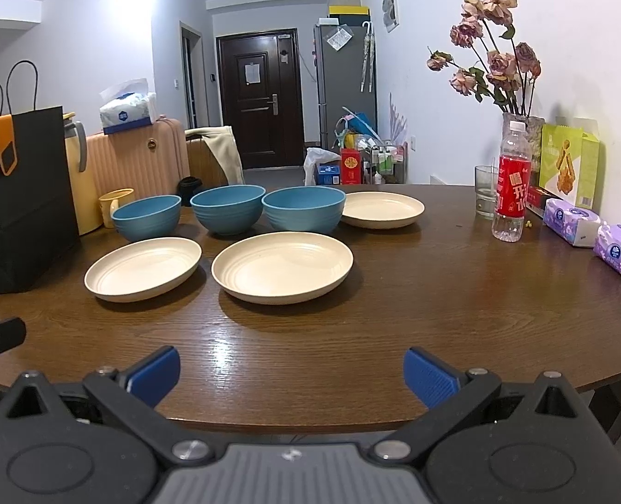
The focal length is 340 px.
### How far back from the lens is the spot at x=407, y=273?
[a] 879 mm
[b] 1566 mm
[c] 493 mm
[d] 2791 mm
[c] 493 mm

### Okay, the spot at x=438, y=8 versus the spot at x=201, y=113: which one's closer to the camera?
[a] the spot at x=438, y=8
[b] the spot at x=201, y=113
[a] the spot at x=438, y=8

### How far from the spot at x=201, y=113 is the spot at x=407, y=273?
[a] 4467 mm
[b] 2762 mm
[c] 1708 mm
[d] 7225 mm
[a] 4467 mm

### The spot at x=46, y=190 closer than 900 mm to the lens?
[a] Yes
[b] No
[a] Yes

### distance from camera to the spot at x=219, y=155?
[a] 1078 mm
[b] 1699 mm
[a] 1078 mm

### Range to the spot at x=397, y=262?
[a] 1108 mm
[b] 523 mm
[b] 523 mm

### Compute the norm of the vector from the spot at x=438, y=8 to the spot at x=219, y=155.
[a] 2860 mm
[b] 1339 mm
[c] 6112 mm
[b] 1339 mm

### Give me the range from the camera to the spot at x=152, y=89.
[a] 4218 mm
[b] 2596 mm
[b] 2596 mm

